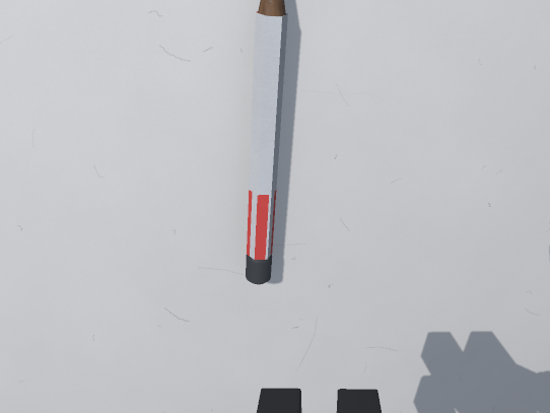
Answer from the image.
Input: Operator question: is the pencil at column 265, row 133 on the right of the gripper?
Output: No.
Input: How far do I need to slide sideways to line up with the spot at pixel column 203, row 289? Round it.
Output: Left by 4cm.
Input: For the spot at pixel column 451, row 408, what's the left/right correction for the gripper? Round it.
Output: Right by 7cm.
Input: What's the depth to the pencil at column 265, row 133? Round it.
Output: ~20cm.
